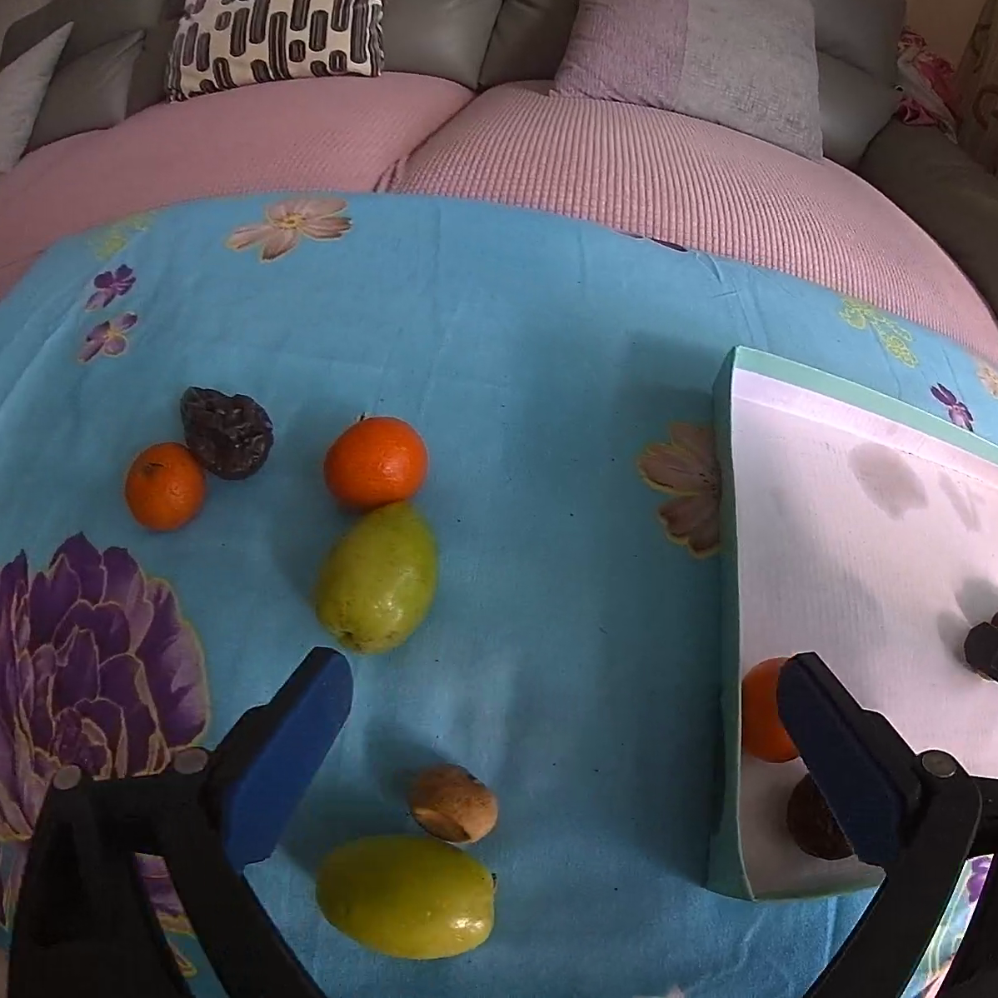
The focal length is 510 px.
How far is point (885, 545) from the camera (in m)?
0.219
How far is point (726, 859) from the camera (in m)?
0.123
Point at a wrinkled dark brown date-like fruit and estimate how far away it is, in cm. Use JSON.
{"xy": [229, 431], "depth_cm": 16.3}
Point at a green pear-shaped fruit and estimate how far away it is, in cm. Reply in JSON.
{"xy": [377, 578], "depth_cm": 14.4}
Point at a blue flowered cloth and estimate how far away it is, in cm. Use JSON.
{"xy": [553, 356], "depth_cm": 24.5}
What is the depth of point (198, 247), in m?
0.248
